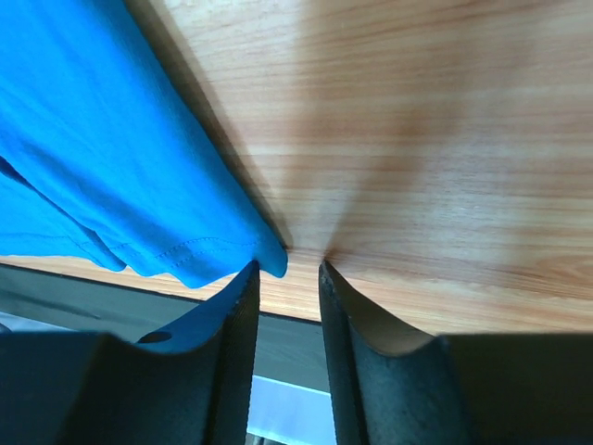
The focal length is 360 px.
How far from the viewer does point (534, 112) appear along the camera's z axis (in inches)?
2.99

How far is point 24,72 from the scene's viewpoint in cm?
9.9

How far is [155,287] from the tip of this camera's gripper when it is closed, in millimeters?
113

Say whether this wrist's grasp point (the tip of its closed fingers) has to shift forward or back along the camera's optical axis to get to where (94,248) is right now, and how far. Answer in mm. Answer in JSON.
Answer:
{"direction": "forward", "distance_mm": 23}

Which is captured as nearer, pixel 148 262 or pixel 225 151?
pixel 225 151

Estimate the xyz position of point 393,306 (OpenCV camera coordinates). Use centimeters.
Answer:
(4.4, 3.8, 15.8)

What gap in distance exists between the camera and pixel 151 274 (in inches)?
6.96

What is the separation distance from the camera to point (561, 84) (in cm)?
7.0

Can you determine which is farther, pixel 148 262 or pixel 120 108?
pixel 148 262

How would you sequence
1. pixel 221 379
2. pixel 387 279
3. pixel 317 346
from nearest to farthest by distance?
pixel 221 379, pixel 387 279, pixel 317 346

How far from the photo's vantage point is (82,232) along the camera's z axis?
16.3 cm

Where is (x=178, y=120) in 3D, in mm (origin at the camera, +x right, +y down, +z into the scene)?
(-31, -28, 98)

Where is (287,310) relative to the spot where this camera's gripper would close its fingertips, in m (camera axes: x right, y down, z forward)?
(-0.001, 0.027, 0.043)

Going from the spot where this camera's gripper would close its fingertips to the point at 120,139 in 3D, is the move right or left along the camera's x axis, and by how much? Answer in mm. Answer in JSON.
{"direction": "left", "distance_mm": 51}

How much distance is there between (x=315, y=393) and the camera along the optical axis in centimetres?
29.3

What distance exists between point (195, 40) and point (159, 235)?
8.6 cm

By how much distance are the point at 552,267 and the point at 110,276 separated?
0.232m

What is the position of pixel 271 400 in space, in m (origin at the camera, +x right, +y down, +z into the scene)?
(-0.020, 0.178, 0.353)

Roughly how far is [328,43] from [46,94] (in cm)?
8.4

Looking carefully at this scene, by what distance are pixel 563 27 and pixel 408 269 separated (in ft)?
0.288

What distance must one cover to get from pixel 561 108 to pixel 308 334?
0.546ft

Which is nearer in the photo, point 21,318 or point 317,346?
point 317,346

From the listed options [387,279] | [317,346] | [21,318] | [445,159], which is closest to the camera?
[445,159]

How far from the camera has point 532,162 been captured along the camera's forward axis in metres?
0.085

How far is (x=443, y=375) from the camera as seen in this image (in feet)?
0.109

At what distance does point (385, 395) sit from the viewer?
2.06 inches

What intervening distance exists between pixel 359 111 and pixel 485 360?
0.223ft
